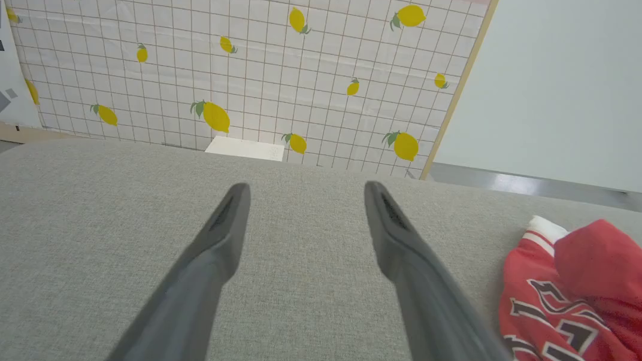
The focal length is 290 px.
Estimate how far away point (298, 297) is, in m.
0.214
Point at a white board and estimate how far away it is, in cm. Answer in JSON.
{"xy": [567, 113], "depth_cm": 101.5}
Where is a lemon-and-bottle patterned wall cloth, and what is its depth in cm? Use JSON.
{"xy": [300, 57], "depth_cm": 78.4}
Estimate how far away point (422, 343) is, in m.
0.061
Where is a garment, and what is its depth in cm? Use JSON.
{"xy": [591, 297], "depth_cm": 17.7}
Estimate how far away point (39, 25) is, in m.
0.755
